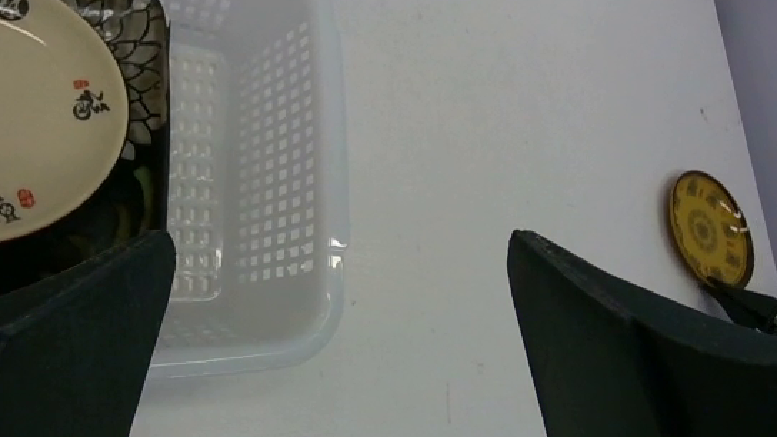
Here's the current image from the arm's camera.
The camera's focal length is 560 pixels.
Is the strip of image to the left of the cream plate at (0, 103) narrower than the strip to its right? -> yes
Suppose a camera move to centre the cream plate at (0, 103) is too small. Which side of centre will the cream plate at (0, 103) still be on, left or right? -> left
